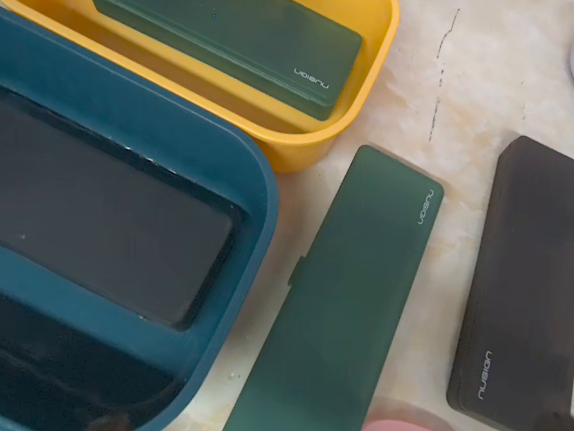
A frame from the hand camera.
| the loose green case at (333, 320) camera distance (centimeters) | 26 |
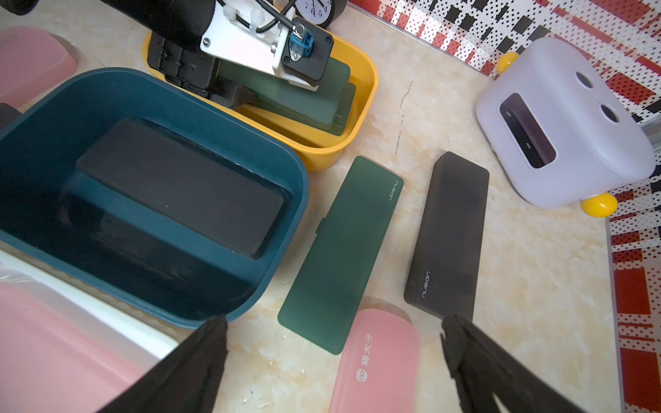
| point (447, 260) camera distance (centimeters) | 27 |
